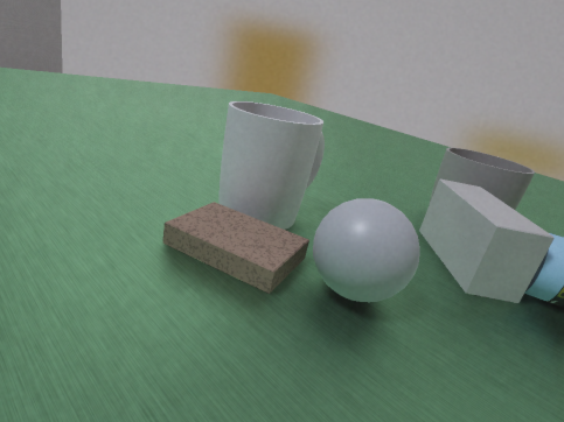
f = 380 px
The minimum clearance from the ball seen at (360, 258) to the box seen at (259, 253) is 0.4 in.
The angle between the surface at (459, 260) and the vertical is 0°.
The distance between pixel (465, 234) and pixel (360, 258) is 5.0 in.
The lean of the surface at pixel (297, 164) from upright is 2°.
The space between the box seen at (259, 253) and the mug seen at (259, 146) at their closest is 0.3 in.
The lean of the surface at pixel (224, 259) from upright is 0°.
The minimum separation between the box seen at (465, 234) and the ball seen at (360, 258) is 2.3 in.
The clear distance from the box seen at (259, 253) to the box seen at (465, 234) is 4.5 in.
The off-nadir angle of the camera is 68°.
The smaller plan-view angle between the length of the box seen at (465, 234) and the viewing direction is 4°.
